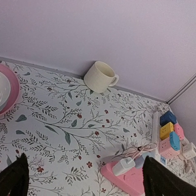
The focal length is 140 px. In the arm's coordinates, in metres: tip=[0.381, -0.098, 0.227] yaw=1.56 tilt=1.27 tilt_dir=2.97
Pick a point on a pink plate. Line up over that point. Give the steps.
Pink plate: pixel (13, 79)
Where the gripper would land: (35, 188)
Gap right in the picture ≈ -0.129 m
Gap up in the picture ≈ 0.253 m
Picture right, in the arm's axes = (cos(yaw), sin(yaw)) = (cos(1.56), sin(1.56)) = (0.011, 1.000)
Picture up, in the arm's axes = (-sin(yaw), cos(yaw)) = (-1.000, 0.011)
Move = gap right × picture right + gap up × picture up = -0.129 × (0.011, 1.000) + 0.253 × (-1.000, 0.011) = (-0.254, -0.126) m
New position = tip + move = (0.381, -0.098) + (-0.254, -0.126) = (0.127, -0.224) m
Length of the move = √((-0.254)² + (-0.126)²) = 0.284 m
Lined up before the move (within 0.02 m)? 0.284 ≥ 0.02, so no
